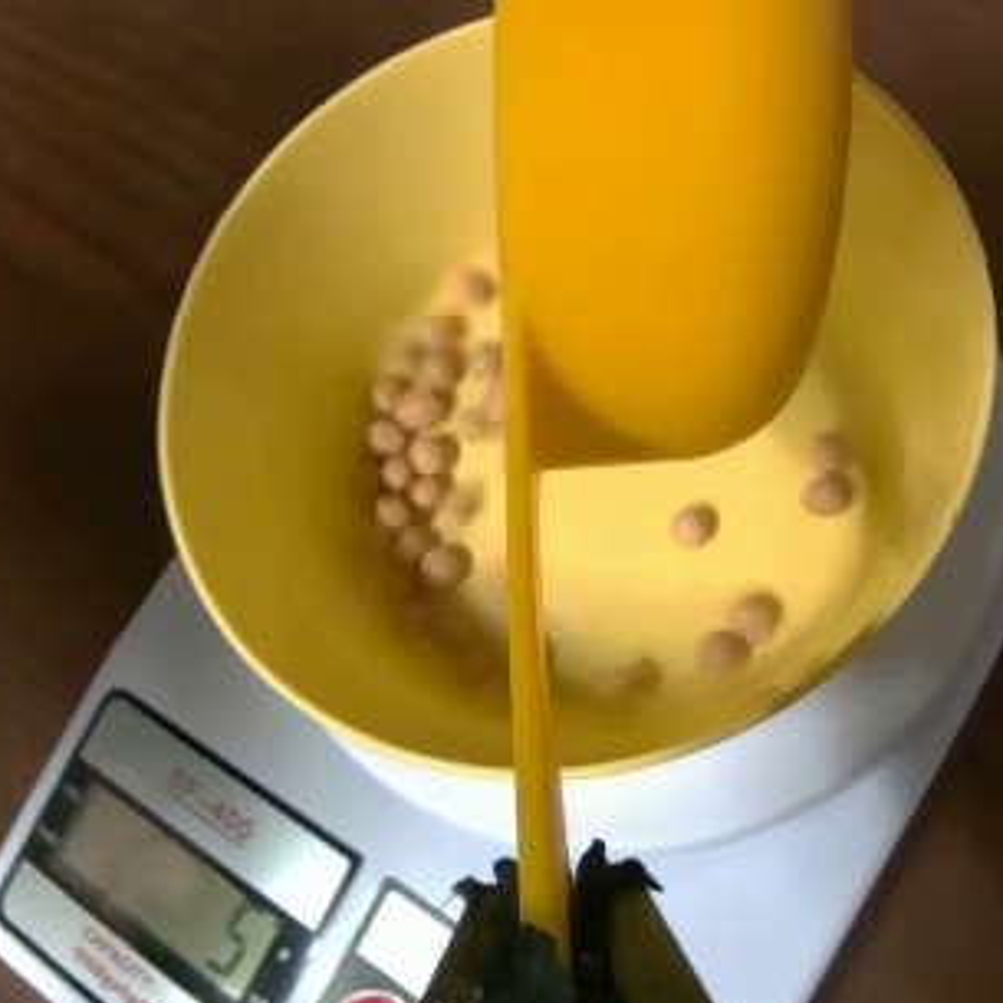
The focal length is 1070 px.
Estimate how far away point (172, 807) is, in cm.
21.3
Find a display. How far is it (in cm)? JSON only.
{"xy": [123, 856], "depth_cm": 21.4}
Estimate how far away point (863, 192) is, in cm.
15.5
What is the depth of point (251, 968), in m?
0.202
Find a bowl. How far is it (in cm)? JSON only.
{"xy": [356, 218], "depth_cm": 18.1}
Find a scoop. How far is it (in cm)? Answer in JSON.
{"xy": [672, 116], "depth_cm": 10.3}
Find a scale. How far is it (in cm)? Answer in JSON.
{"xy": [231, 859], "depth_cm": 20.7}
